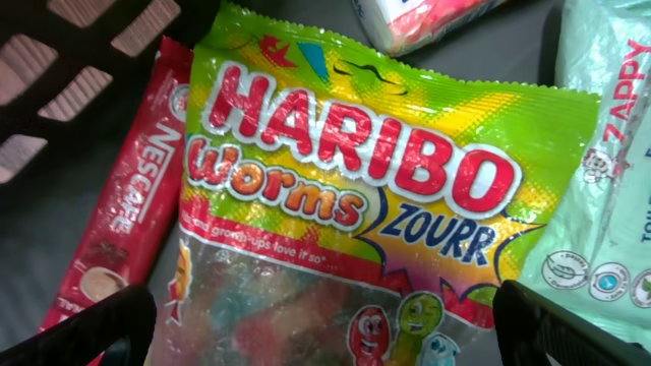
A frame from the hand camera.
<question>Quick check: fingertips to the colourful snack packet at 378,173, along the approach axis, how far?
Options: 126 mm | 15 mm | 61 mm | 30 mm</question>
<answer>30 mm</answer>
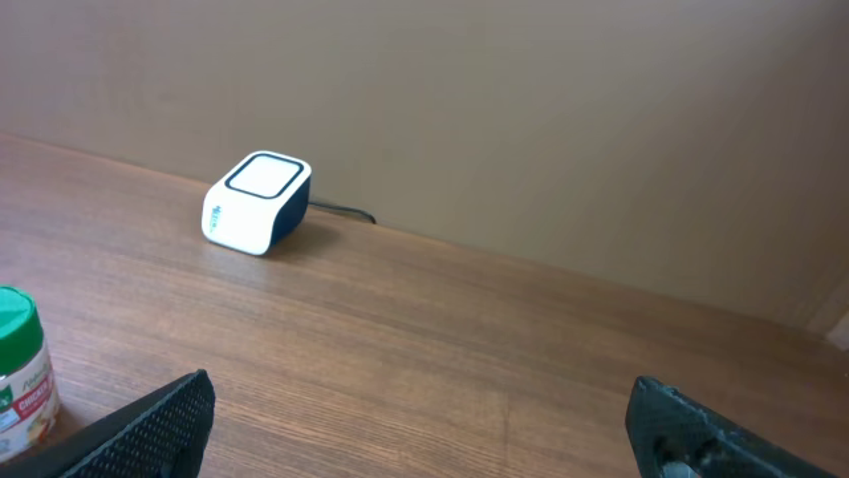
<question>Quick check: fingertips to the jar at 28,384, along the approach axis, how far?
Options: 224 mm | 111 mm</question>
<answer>111 mm</answer>
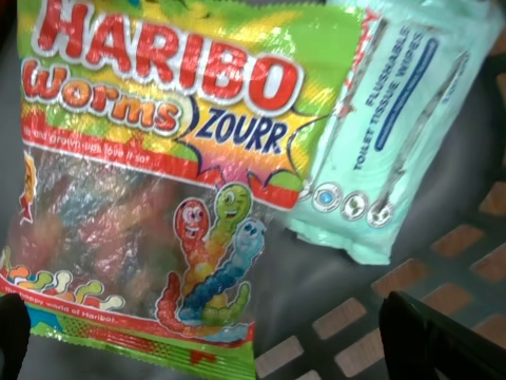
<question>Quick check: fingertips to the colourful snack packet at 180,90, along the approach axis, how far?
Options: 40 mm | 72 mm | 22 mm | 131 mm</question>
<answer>72 mm</answer>
